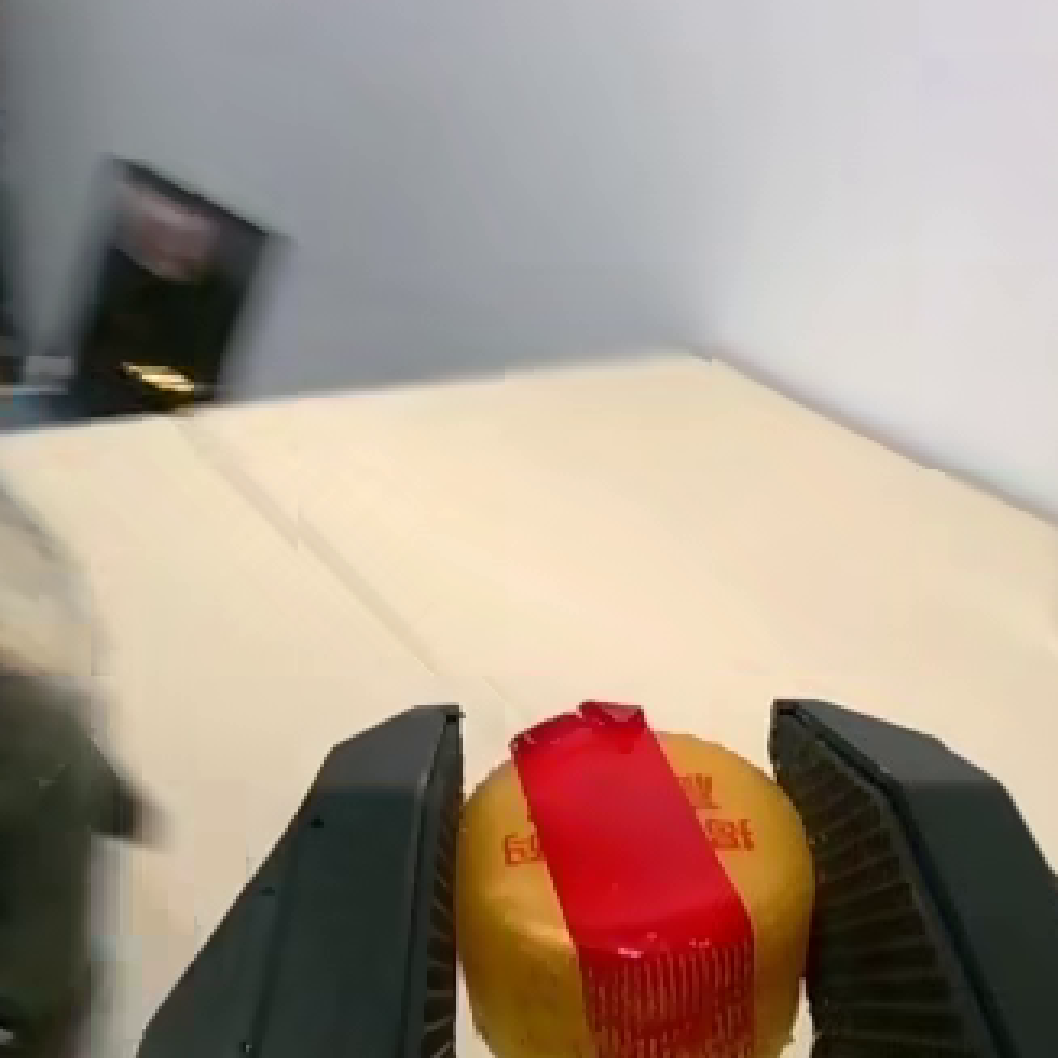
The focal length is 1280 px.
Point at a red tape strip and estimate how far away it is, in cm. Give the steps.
Pixel: (651, 907)
Edges: (568, 918), (727, 874)
Apparent size = sqrt((727 - 568)**2 + (918 - 874)**2) = 165 px
Physical size ~ 1.1 cm
Depth = focal length * physical size / apparent size = 1280 * 1.1 / 165 = 8.5 cm
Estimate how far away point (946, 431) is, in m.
0.75
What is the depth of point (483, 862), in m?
0.09
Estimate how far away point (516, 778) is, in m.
0.09
